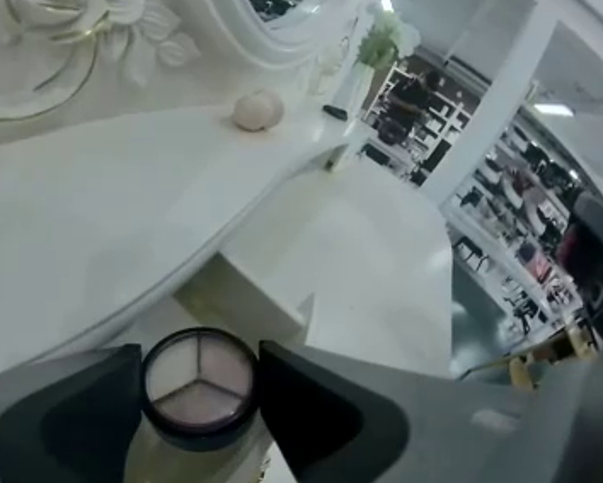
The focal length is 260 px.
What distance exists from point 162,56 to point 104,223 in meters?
0.147

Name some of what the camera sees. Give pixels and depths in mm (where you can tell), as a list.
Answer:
- round three-shade eyeshadow compact (198, 397)
- open drawer (254, 295): 142 mm

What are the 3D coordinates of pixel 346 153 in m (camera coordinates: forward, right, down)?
(0.497, 0.091, -0.164)

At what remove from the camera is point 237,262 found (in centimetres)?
14.2

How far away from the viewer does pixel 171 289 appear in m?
0.099

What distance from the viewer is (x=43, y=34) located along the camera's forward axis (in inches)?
2.29

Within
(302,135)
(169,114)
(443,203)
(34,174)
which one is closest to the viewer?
(34,174)

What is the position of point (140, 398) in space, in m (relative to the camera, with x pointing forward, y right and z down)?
(0.075, -0.054, 0.061)

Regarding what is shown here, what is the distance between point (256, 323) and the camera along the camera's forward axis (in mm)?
147

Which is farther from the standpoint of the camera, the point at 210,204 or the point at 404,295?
the point at 404,295

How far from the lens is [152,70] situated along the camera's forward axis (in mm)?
148

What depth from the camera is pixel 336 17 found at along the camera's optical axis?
1.174ft

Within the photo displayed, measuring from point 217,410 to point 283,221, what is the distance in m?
0.262

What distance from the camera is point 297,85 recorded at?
1.336 ft

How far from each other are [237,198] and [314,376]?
0.114m

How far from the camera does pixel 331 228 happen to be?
0.378 m

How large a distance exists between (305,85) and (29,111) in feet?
1.467

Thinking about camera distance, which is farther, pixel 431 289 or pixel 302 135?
pixel 431 289
